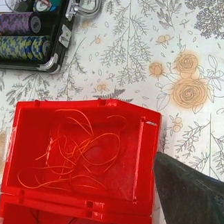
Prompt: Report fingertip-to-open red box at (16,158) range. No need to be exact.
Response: 0.22 metres

